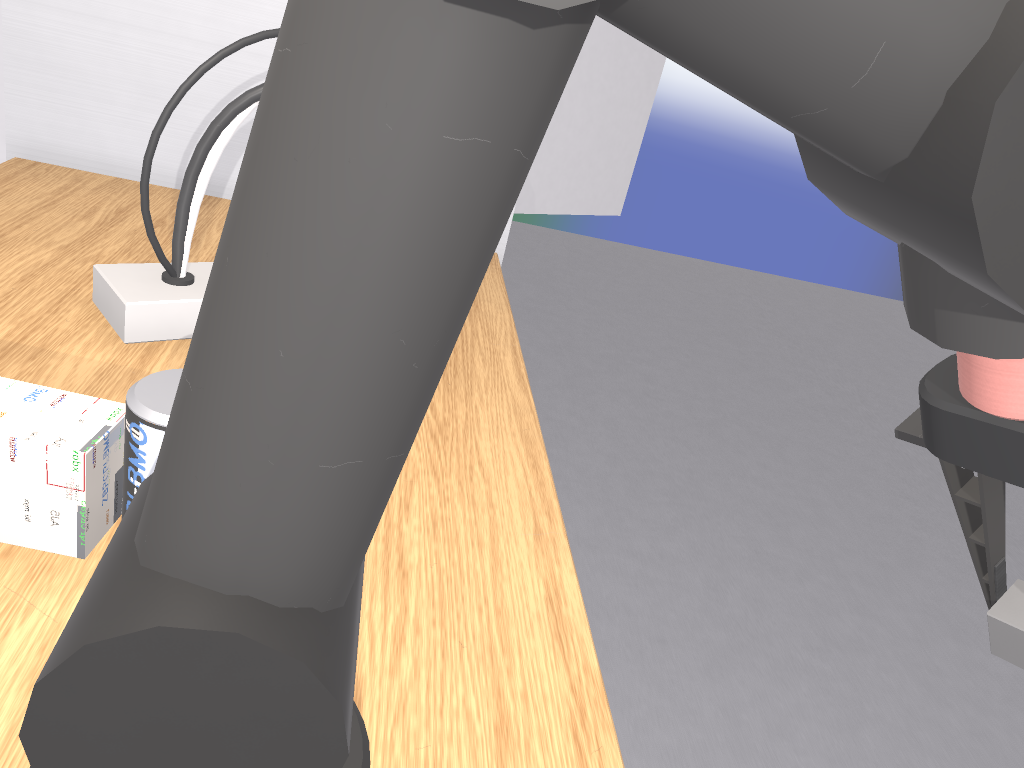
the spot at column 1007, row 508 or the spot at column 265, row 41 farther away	spot at column 1007, row 508
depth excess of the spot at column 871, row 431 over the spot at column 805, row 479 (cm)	50
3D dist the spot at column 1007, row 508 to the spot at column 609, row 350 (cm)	151
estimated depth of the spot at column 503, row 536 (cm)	62
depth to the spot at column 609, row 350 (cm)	330
